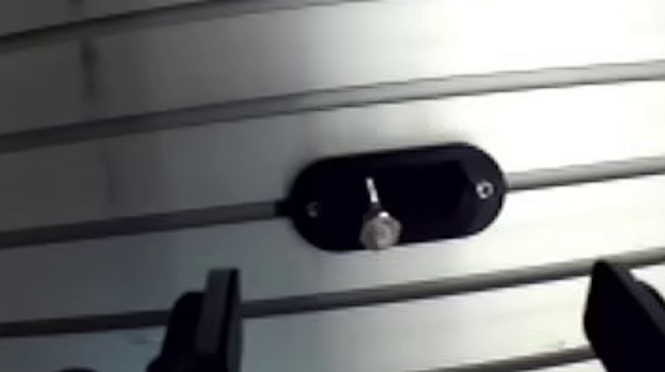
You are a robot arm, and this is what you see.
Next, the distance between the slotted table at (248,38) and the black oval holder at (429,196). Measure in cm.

11.2 centimetres.

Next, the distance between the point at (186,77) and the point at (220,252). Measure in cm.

8.7 centimetres.

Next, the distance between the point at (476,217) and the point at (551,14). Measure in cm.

10.7 centimetres.

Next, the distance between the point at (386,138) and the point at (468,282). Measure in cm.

8.7 centimetres.

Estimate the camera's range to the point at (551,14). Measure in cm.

33.9 centimetres.

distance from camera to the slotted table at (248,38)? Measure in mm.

335 millimetres.

